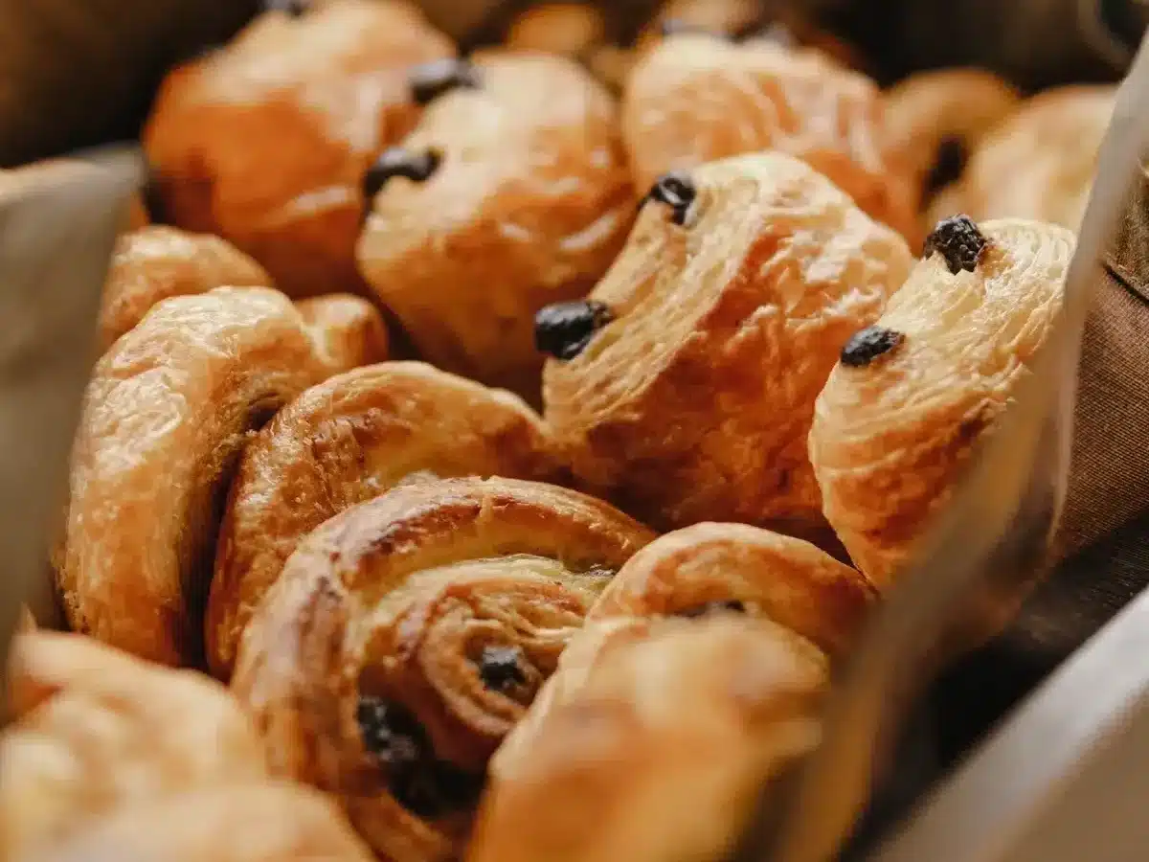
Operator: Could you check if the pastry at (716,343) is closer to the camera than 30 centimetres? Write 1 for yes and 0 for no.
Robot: 1
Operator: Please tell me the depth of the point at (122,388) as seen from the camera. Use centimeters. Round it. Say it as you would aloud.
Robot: twenty-two centimetres
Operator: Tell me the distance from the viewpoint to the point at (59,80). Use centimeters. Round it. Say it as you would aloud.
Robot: thirty-one centimetres
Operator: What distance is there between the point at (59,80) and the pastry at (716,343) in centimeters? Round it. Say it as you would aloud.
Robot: sixteen centimetres
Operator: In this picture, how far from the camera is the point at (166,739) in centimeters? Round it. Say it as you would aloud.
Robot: eighteen centimetres
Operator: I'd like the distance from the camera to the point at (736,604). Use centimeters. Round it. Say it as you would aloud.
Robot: twenty centimetres
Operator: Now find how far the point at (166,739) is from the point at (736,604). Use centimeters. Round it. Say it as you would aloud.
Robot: seven centimetres
